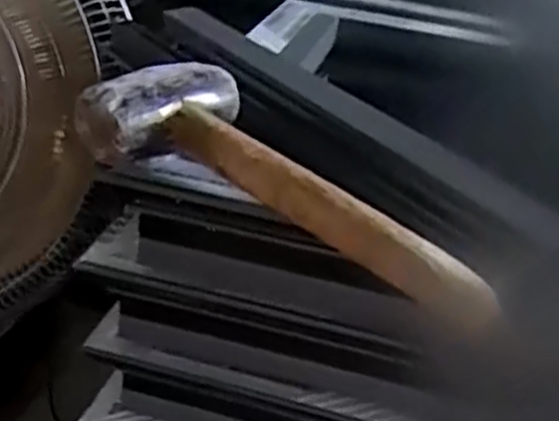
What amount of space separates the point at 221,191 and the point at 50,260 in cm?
47.2

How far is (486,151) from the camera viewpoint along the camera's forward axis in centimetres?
119.5

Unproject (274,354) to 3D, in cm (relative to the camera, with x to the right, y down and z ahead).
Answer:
(-0.3, 10.2, 56.2)

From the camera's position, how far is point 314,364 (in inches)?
21.92

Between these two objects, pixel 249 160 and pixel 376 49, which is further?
pixel 376 49

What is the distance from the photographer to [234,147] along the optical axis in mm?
447

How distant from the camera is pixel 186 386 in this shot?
600mm

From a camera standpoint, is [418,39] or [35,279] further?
[418,39]

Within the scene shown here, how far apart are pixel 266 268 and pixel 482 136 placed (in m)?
0.753

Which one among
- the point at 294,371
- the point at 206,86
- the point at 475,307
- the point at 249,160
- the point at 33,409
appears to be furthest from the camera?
the point at 33,409

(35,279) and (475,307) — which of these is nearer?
(475,307)

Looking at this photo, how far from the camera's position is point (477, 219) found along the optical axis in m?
0.532

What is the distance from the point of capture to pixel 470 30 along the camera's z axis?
3.434 ft

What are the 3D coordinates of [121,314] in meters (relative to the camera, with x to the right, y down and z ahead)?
(-0.114, 0.075, 0.572)

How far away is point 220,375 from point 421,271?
0.833 ft

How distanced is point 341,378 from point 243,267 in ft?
0.363

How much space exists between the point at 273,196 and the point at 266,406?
0.221 meters

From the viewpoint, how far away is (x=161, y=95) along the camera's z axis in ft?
1.562

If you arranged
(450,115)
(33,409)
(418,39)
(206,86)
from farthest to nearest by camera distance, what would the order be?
(33,409) → (450,115) → (418,39) → (206,86)

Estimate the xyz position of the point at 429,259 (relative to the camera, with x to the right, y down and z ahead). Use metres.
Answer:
(0.071, 0.023, 0.375)

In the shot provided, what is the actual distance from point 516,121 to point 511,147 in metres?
0.042

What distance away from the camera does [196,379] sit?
1.941ft

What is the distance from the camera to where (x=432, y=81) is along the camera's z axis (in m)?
1.079
